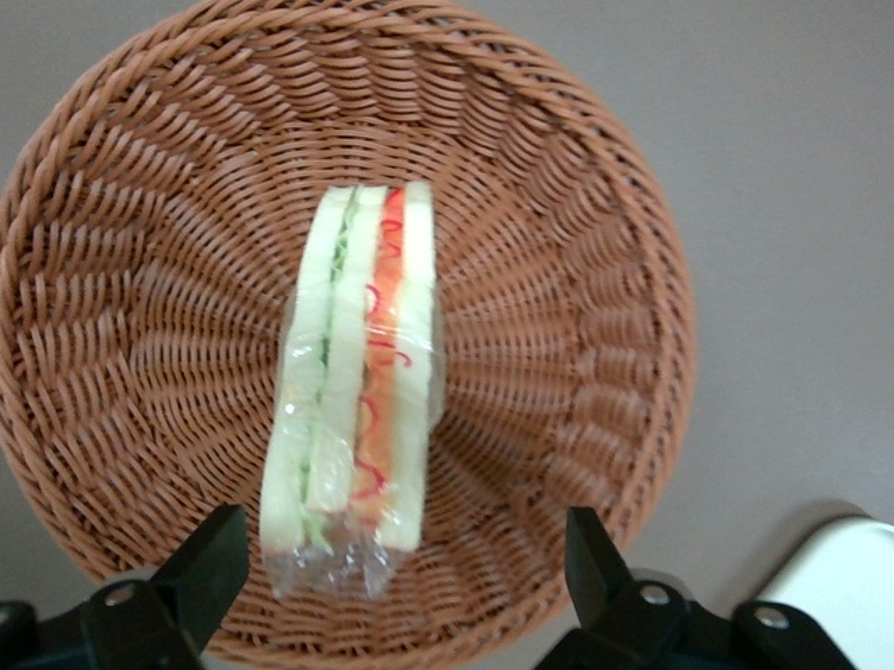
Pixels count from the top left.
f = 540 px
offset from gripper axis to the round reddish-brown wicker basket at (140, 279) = Left by 5.4 inches, then up by 2.6 inches.
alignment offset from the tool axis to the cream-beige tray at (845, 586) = Right by 9.3 inches, then down by 4.3 inches.
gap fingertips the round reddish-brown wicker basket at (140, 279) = 7.4 inches.
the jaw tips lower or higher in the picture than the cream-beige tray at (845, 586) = Higher.
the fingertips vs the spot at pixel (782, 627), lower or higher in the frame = Higher.
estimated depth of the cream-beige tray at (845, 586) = 12.0 inches.
